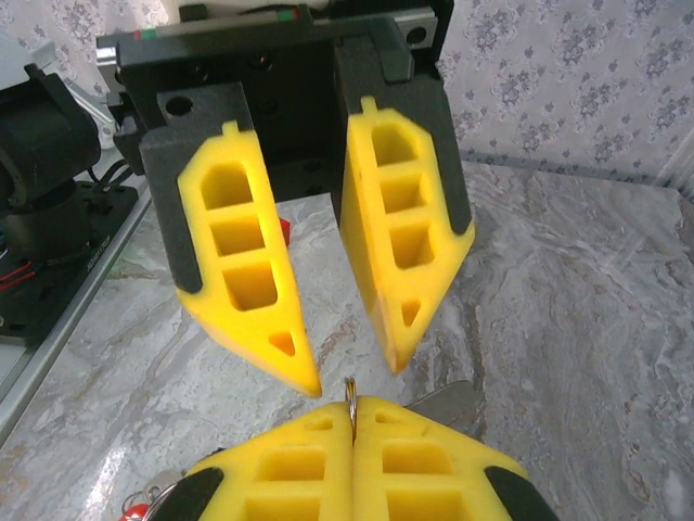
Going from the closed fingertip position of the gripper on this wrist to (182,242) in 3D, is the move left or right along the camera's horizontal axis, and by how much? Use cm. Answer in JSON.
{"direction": "left", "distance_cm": 3.7}

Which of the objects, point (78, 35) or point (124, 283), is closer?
point (124, 283)

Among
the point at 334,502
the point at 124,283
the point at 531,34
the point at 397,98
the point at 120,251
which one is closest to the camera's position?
the point at 334,502

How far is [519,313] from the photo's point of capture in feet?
1.317

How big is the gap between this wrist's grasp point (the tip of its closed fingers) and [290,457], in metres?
0.024

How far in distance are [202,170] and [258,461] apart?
62 mm

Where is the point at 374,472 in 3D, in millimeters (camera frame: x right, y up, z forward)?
(4, -31, 63)

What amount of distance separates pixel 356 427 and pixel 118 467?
10.01 inches

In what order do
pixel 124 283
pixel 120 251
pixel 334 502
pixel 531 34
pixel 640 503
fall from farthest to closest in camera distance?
pixel 531 34, pixel 120 251, pixel 124 283, pixel 640 503, pixel 334 502

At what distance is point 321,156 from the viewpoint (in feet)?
0.465

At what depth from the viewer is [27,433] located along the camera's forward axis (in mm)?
269

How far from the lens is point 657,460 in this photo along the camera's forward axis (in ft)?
1.016

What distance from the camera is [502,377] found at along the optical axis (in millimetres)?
346

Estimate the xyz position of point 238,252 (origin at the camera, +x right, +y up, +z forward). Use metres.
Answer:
(-0.027, 0.002, 0.103)

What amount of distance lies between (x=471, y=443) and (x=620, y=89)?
2.212 ft

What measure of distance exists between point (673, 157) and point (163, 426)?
771mm

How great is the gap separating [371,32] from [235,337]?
0.273 feet

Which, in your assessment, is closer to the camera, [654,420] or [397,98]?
[397,98]

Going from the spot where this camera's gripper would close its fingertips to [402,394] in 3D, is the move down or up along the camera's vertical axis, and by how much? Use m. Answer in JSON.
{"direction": "down", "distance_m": 0.067}

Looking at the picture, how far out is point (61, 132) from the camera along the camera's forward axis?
0.296 m

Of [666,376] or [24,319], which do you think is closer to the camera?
[24,319]

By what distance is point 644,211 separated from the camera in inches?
22.47

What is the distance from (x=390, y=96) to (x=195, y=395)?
26.8cm

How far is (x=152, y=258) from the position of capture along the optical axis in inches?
15.42

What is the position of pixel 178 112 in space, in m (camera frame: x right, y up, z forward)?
(-0.042, 0.037, 0.105)

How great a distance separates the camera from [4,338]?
30.8 cm

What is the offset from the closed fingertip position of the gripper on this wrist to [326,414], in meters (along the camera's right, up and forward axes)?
(-0.005, 0.005, -0.010)
